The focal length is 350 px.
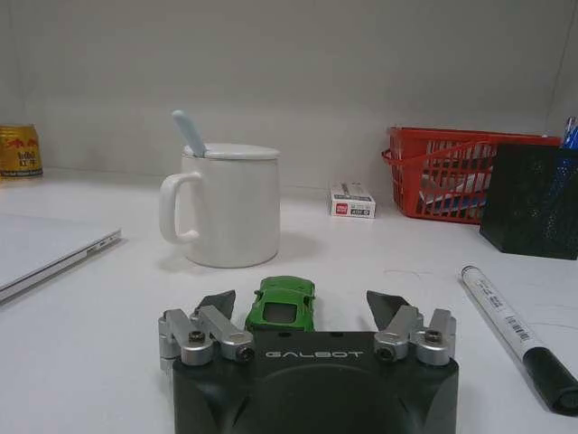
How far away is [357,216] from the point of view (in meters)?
0.468

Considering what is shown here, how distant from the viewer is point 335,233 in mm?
399

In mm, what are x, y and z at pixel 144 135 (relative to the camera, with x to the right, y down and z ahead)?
(-270, -162, 675)

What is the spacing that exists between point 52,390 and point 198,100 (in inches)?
22.31

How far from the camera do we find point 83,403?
0.153 m

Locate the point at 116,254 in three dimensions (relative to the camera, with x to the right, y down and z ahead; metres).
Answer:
(-0.149, 0.031, 0.310)

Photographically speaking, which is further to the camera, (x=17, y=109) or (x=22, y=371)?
(x=17, y=109)

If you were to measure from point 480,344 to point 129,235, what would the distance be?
1.037 feet

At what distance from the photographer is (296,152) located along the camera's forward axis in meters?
0.638

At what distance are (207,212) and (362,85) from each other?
42.5 centimetres

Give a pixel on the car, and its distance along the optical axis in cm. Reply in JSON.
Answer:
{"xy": [282, 303], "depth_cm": 19.7}

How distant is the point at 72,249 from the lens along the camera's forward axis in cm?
28.9

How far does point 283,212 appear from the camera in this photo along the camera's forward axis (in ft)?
1.575

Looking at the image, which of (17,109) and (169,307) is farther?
(17,109)

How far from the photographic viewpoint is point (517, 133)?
56.9 cm

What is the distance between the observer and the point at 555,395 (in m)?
0.156

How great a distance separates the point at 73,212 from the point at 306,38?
17.44 inches

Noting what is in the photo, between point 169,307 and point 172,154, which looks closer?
point 169,307
